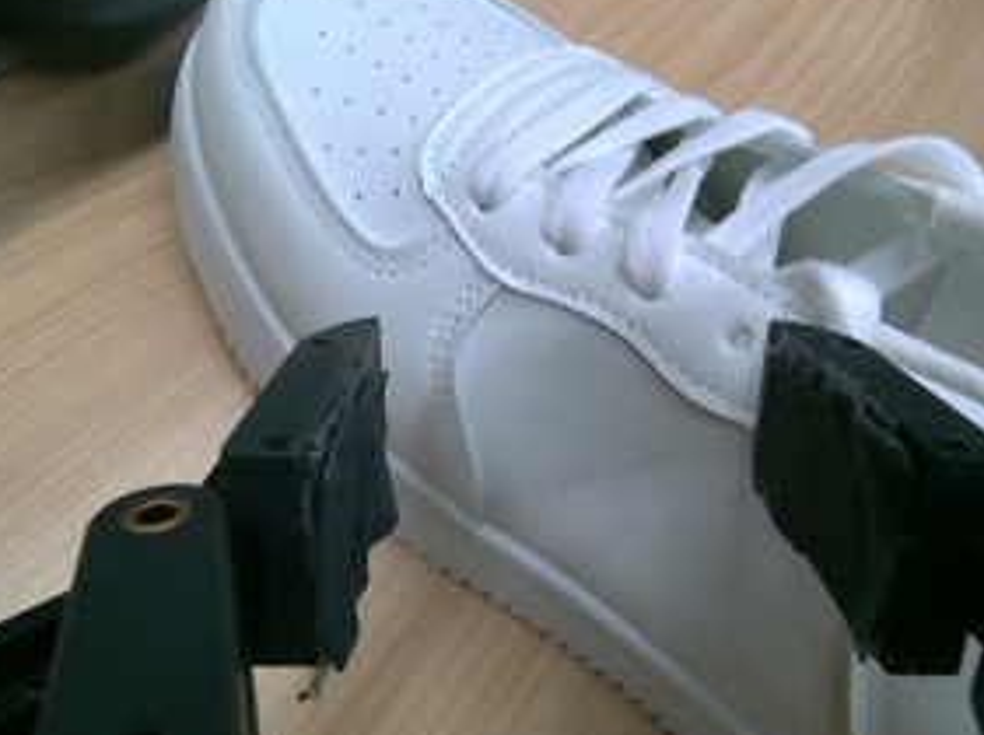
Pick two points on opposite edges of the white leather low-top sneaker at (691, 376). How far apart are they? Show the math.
Physical size ≈ 11.0 cm
Opposite edges: (591, 658), (783, 121)
Apparent size = √((783 − 591)² + (658 − 121)²) = 570 px
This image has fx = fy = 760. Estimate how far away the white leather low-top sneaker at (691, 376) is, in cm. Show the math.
Depth = focal length × physical size / apparent size = 760 × 11.0 / 570 = 14.7 cm
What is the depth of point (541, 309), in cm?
12.9
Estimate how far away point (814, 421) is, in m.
0.084
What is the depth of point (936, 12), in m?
0.329
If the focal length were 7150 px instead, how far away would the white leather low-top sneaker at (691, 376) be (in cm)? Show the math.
Depth = focal length × physical size / apparent size = 7150 × 11.0 / 570 = 138.0 cm
